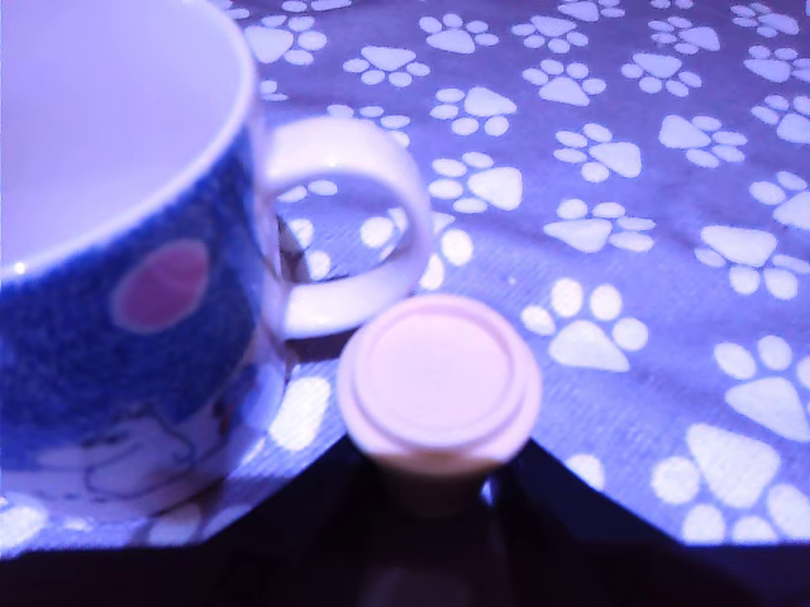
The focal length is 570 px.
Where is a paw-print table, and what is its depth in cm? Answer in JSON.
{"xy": [660, 190], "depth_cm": 19.4}
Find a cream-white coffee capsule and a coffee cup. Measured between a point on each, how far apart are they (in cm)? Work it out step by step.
Cream-white coffee capsule: at (441, 387), depth: about 8.9 cm
Coffee cup: at (113, 315), depth: about 7.3 cm
Offset in the image plane: about 4.4 cm
Depth offset = 8.9 - 7.3 = 1.6 cm
Distance = sqrt(offset in the image plane^2 + depth offset^2) = sqrt(4.4^2 + 1.6^2) = 4.7 cm
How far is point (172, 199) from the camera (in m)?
0.07
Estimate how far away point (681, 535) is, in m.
0.12
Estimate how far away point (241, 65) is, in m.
0.09
